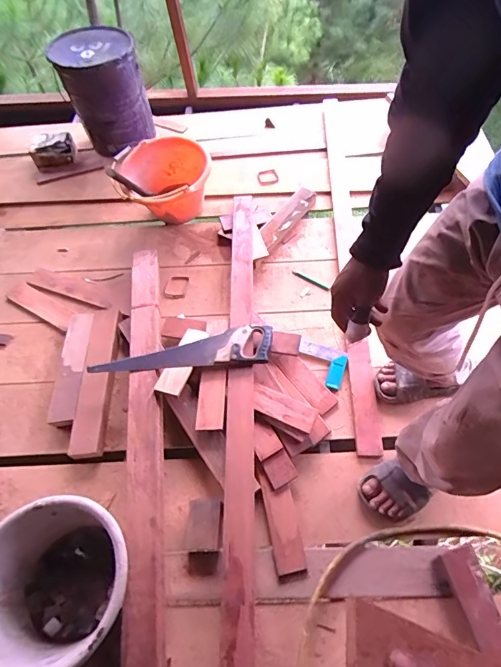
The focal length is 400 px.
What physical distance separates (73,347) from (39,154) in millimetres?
932

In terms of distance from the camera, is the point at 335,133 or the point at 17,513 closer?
the point at 17,513

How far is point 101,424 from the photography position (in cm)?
110.0

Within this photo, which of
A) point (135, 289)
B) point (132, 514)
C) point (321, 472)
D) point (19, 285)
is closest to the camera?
point (132, 514)

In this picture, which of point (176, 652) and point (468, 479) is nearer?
point (468, 479)

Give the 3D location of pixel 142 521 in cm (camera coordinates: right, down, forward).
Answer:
(-22.5, 39.4, 91.9)

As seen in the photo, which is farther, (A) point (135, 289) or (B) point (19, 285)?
(B) point (19, 285)

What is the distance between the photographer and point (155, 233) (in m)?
1.460

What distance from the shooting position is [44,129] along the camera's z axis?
1.695m

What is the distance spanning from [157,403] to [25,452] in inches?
14.92

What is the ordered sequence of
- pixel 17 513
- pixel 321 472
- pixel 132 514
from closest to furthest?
pixel 17 513 → pixel 132 514 → pixel 321 472

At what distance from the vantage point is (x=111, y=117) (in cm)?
147.4

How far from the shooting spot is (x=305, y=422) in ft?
3.362

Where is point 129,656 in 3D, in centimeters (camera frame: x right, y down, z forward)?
(-21.4, 57.7, 80.3)

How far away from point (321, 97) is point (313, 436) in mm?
1647

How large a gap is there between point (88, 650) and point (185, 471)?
1.257 feet

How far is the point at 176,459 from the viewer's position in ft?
3.547

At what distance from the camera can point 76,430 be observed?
1.067m

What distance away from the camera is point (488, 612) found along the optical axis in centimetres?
84.1

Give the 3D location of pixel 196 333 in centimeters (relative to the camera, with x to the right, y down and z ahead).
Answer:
(-14.7, -0.6, 115.2)

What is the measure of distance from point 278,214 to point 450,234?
916 mm

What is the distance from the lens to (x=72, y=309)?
51.12 inches

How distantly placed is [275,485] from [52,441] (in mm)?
602
